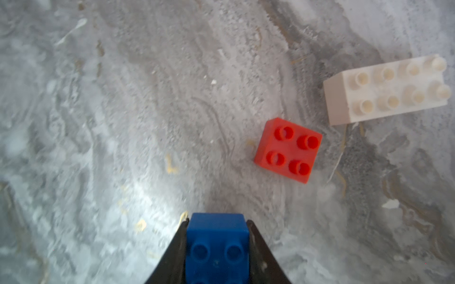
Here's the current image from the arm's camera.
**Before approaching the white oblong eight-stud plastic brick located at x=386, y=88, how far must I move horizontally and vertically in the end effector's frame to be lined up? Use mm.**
right by 103 mm, up by 71 mm

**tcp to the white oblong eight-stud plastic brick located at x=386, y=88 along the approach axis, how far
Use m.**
0.039 m

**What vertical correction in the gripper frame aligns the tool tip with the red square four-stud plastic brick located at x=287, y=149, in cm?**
up by 3.8 cm

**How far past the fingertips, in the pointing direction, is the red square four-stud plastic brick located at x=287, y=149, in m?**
0.025 m

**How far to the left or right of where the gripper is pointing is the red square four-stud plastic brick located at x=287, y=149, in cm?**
right by 4.3 cm

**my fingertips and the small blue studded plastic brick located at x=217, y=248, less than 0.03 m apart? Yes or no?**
yes

